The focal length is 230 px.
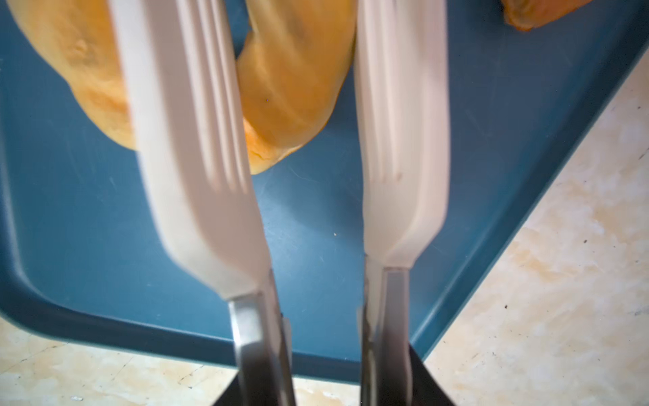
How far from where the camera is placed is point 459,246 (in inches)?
5.74

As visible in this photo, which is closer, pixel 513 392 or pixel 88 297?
pixel 88 297

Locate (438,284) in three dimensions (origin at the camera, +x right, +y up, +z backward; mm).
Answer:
(75, -55, -156)

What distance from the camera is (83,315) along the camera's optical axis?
138 millimetres

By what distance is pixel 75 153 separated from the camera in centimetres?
10.4

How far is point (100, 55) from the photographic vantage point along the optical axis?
0.224 ft

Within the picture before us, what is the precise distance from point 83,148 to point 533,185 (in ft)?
0.760

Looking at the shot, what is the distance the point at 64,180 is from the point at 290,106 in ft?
0.387

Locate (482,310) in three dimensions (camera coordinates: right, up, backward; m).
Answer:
(0.120, -0.083, -0.178)

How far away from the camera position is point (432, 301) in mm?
162

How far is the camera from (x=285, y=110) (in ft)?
0.264

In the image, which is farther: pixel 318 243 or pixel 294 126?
pixel 318 243

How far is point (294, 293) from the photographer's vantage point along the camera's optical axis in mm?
146

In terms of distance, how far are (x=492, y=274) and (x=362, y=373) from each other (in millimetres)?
146

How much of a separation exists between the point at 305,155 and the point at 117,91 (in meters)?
0.070

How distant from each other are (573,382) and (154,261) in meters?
0.390

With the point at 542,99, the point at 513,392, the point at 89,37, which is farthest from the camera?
the point at 513,392

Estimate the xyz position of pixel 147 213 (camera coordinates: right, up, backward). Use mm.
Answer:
(-94, -7, -117)

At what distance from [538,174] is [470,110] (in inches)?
2.29

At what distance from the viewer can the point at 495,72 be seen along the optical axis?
4.30 inches

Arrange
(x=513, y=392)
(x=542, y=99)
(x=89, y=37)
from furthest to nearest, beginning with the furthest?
(x=513, y=392) → (x=542, y=99) → (x=89, y=37)

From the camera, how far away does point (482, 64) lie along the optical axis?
0.107 meters

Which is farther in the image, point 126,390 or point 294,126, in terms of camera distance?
point 126,390
